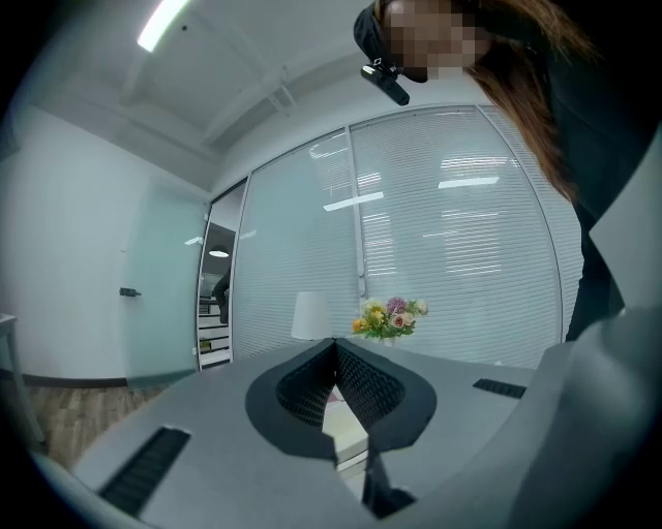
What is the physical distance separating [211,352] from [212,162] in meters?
2.936

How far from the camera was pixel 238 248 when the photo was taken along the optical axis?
1.278m

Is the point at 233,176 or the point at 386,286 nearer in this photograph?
the point at 386,286

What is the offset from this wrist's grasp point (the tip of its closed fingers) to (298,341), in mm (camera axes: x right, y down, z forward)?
(-207, 407, 761)

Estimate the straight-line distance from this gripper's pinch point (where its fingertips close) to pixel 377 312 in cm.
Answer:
46.1

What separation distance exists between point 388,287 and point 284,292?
628 millimetres

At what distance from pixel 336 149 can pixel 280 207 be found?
0.625 metres

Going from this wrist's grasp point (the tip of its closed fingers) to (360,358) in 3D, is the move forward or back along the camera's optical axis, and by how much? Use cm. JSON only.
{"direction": "back", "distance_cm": 3.3}

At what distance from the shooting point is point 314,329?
533mm

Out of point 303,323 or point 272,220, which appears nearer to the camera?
point 303,323

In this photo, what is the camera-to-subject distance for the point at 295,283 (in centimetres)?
95.1

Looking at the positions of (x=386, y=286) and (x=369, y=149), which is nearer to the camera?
(x=386, y=286)

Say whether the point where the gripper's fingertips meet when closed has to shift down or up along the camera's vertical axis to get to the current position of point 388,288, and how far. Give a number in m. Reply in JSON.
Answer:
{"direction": "down", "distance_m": 0.063}

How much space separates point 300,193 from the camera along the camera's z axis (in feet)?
3.566

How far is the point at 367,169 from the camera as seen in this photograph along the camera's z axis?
895 millimetres

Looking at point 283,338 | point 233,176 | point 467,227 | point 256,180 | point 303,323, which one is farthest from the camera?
point 233,176

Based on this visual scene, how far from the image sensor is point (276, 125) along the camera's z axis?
60.36 inches

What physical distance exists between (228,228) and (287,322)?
4.921 feet

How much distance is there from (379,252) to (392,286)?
18.4 cm

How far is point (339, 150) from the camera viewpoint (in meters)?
1.027

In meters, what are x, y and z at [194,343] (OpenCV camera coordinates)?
(-1.710, 0.991, 1.465)

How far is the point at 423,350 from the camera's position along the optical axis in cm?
60.0

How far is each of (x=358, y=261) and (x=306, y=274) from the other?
0.324 m

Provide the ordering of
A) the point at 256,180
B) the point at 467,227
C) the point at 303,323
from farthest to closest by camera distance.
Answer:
the point at 256,180 → the point at 467,227 → the point at 303,323

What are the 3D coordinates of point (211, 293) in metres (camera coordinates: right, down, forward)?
(-1.642, 0.402, 1.818)

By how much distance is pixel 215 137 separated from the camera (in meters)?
1.747

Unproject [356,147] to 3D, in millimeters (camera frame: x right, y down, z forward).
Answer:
(178, -852, 970)
